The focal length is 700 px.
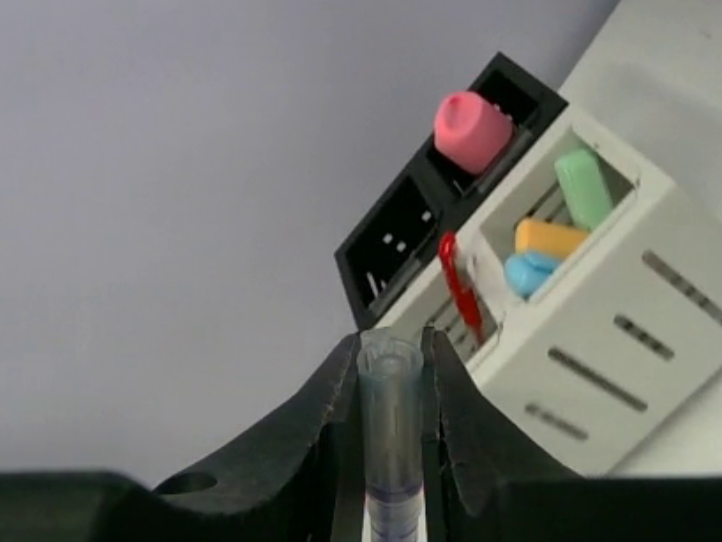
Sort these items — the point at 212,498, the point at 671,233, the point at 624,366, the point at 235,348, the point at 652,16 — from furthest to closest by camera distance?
the point at 235,348 → the point at 652,16 → the point at 624,366 → the point at 671,233 → the point at 212,498

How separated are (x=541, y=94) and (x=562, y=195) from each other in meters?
0.061

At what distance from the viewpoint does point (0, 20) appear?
502 millimetres

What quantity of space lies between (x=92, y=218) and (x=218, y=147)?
113mm

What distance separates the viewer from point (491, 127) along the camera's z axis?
0.409 meters

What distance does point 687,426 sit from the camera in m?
0.365

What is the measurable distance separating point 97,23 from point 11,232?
0.173 meters

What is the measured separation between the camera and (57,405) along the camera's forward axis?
24.50 inches

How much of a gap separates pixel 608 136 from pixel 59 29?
0.398 m

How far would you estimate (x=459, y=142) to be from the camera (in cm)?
41.4

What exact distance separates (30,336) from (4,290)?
0.145ft

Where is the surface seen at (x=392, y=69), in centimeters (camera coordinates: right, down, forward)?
(2.8, -17.1, 58.9)

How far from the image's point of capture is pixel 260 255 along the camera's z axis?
62.0 centimetres

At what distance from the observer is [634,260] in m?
0.297

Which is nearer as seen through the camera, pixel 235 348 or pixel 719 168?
pixel 719 168

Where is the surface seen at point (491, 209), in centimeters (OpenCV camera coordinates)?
(7.3, -3.4, 38.2)

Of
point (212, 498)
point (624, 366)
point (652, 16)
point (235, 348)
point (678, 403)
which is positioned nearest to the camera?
point (212, 498)

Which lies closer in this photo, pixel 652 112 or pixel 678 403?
pixel 678 403

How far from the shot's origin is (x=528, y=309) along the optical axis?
1.038 ft

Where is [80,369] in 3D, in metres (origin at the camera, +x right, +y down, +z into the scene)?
(-0.238, 0.084, 0.616)

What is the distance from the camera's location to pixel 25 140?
0.536 meters

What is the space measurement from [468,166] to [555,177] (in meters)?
0.068
